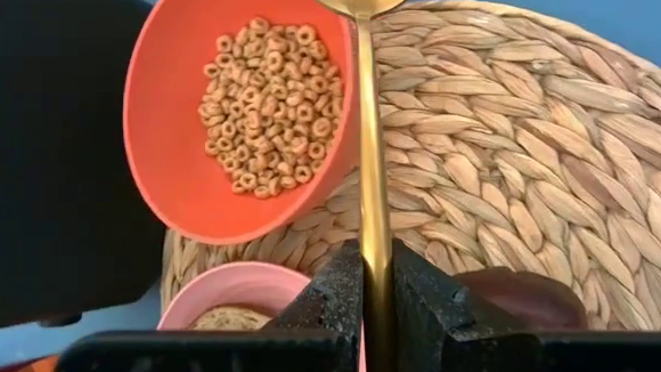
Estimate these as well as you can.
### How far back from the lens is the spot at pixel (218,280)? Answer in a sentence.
Relative to the camera, the spot at pixel (218,280) sits at a depth of 24.0cm.

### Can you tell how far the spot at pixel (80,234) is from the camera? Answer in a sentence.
The z-distance from the camera to the spot at pixel (80,234) is 24.1cm.

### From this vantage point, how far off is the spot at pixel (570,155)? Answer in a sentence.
Along the camera's viewing axis, the spot at pixel (570,155) is 17.4cm out.

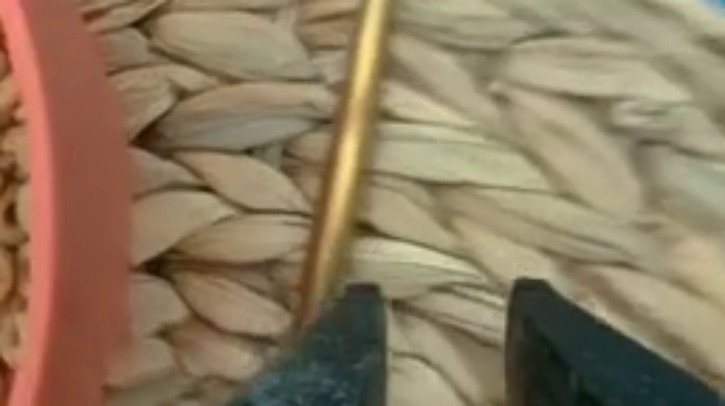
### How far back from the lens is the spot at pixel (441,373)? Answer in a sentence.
Relative to the camera, the spot at pixel (441,373) sits at a depth of 16.4cm.

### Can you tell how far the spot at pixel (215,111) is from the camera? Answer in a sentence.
The z-distance from the camera to the spot at pixel (215,111) is 17.3cm.

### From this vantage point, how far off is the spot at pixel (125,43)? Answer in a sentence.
Along the camera's viewing axis, the spot at pixel (125,43) is 17.6cm out.

